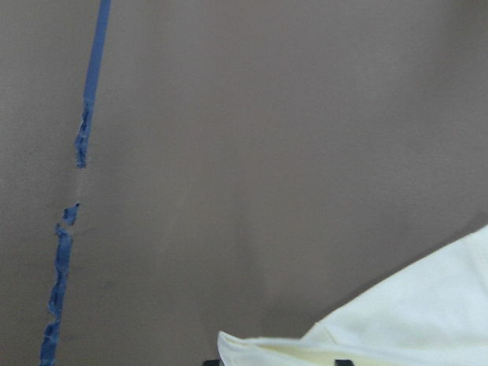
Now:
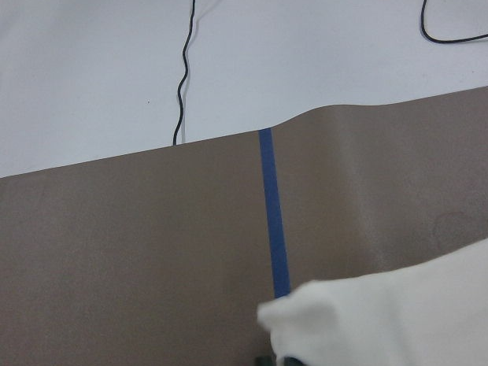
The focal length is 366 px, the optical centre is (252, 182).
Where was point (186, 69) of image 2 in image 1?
out of view
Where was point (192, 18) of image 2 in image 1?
out of view
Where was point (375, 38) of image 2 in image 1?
out of view
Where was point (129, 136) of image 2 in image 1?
out of view
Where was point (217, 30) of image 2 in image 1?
out of view
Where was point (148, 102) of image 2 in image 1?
out of view
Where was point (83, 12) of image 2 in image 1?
out of view
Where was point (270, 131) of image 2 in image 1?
out of view
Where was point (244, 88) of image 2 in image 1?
out of view
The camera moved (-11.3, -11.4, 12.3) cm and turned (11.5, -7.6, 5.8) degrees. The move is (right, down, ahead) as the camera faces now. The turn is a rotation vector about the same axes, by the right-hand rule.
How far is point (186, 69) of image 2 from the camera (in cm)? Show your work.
Match in image 1: out of view, so can't triangulate
Depth ≈ 52.2 cm
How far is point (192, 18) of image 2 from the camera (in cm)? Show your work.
Match in image 1: out of view, so can't triangulate
Depth ≈ 58.7 cm
